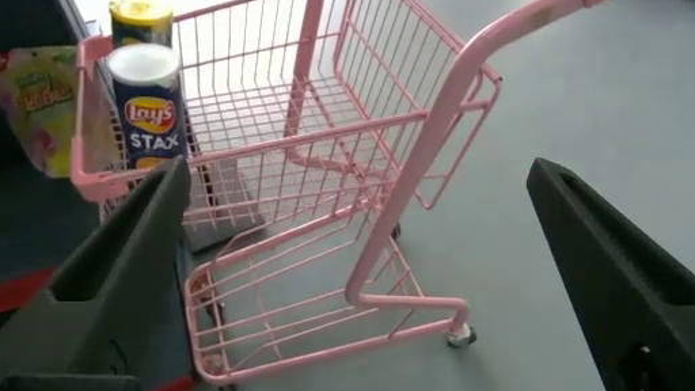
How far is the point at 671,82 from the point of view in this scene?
1.867 metres

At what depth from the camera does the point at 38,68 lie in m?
0.631

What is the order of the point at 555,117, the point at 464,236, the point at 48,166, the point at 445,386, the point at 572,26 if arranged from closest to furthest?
the point at 48,166 < the point at 445,386 < the point at 464,236 < the point at 555,117 < the point at 572,26

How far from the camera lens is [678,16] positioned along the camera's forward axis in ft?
7.237

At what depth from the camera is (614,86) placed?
1.822 m

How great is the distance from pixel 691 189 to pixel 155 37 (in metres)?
1.690

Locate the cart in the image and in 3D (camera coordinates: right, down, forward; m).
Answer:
[433,120], at (0.088, -0.078, 0.468)

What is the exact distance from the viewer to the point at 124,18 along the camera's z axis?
471mm

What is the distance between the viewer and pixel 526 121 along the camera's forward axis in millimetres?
1651

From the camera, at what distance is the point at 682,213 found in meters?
1.448

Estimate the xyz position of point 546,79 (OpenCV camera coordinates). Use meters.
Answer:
(0.790, -0.464, 1.818)

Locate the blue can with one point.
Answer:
(148, 113)

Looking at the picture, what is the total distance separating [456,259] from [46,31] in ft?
3.518

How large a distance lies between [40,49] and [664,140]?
1880 millimetres

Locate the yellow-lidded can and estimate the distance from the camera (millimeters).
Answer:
(141, 18), 474 millimeters

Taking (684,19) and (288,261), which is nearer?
(288,261)

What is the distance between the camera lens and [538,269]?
1272 millimetres

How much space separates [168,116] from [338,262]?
2.818 feet

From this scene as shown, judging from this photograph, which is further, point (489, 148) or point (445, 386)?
point (489, 148)

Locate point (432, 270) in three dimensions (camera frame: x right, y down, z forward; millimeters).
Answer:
(229, 207, 1241)
